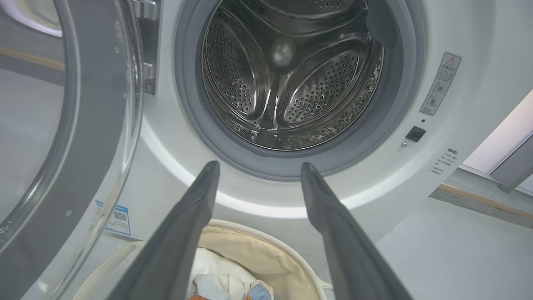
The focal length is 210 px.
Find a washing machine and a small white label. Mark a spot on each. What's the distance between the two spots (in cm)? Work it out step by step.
Washing machine: at (402, 99), depth ≈ 27.4 cm
Small white label: at (450, 61), depth ≈ 24.7 cm
Gap in the image plane ≈ 6.4 cm
Depth gap = 27.4 - 24.7 = 2.7 cm
Total distance = sqrt(gap in the image plane^2 + depth gap^2) = sqrt(6.4^2 + 2.7^2) = 6.9 cm
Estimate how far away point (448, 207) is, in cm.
116.6
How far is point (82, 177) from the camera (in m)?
0.208
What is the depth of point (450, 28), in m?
0.227
